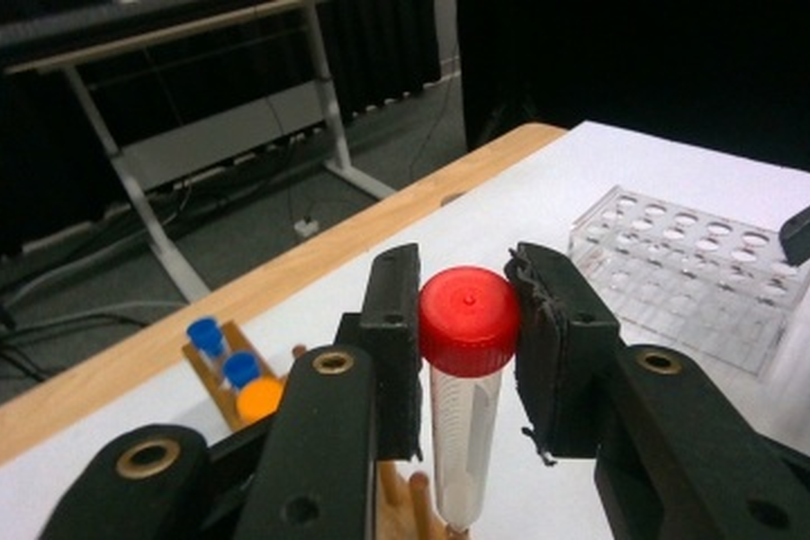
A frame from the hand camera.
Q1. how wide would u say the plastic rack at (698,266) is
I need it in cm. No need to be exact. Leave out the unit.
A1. 10

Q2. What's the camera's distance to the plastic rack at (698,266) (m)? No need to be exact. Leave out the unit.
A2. 0.33

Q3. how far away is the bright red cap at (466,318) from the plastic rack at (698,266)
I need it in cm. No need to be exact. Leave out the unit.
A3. 31

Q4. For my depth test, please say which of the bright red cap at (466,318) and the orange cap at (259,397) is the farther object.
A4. orange cap

